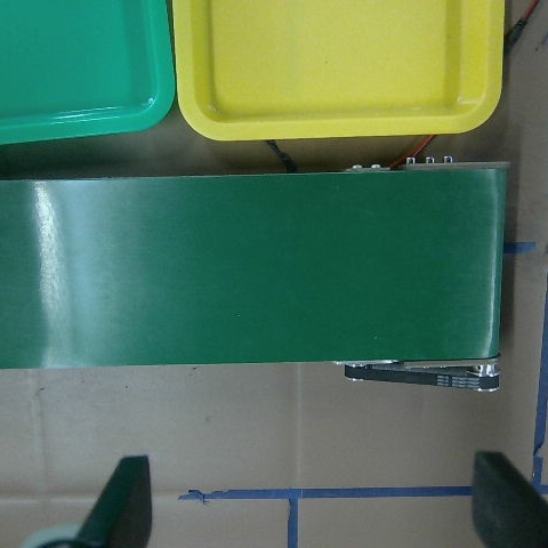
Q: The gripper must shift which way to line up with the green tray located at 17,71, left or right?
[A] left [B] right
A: A
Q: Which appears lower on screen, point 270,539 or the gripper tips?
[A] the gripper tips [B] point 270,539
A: B
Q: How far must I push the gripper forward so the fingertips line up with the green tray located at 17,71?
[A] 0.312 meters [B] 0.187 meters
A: A
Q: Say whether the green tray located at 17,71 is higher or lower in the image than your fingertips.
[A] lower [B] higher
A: B
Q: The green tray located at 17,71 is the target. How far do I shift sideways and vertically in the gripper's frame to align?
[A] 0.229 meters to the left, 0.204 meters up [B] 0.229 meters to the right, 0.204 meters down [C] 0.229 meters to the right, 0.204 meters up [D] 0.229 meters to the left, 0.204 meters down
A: A
